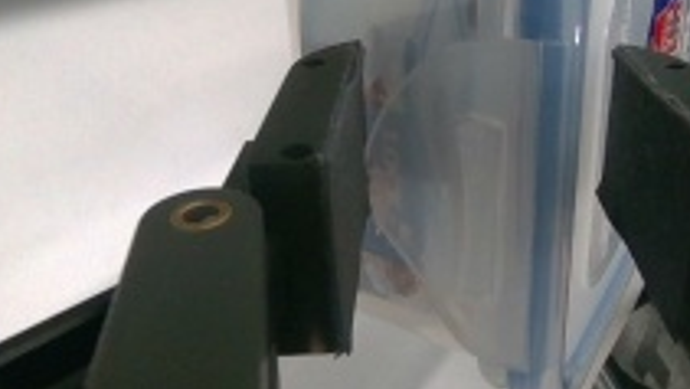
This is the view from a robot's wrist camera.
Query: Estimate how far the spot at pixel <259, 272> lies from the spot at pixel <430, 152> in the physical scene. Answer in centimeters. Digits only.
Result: 6.2
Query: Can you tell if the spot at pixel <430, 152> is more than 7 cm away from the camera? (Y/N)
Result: Y
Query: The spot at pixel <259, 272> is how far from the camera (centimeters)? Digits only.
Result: 7.0
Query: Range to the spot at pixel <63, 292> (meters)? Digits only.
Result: 0.212
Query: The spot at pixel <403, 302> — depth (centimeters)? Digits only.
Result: 14.7
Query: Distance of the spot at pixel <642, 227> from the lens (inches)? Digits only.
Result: 3.7
